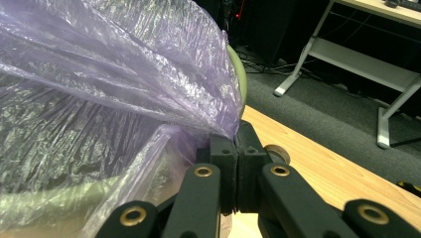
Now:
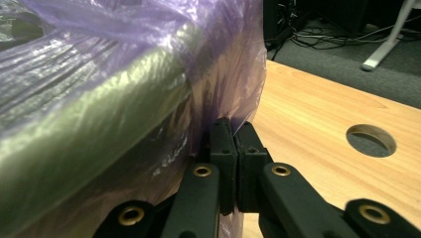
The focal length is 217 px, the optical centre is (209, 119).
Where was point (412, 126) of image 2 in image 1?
[299, 147]
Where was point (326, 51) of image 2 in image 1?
[249, 74]
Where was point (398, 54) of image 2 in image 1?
[298, 86]
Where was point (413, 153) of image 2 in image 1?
[298, 165]
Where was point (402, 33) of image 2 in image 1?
[301, 70]
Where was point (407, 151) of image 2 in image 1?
[295, 163]
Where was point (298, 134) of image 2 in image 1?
hidden
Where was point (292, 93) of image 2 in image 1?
hidden
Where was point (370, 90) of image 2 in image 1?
[278, 112]
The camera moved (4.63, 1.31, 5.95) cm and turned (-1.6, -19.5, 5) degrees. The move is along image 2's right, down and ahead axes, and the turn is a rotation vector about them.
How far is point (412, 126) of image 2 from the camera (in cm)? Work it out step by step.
Same point in image 1: (299, 147)
Lens distortion: small
Without the rotation = (299, 147) rotated by (1.6, 19.5, -5) degrees = (407, 133)
Shift in y = 133 − 126 = 7 px, too small to triangulate
Estimated depth ≈ 25.7 cm
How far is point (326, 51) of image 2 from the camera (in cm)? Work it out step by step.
Same point in image 1: (249, 74)
Lens distortion: small
Without the rotation = (249, 74) rotated by (1.6, 19.5, -5) degrees = (329, 54)
Shift in x = 329 − 326 = 3 px, too small to triangulate
Estimated depth ≈ 154.6 cm
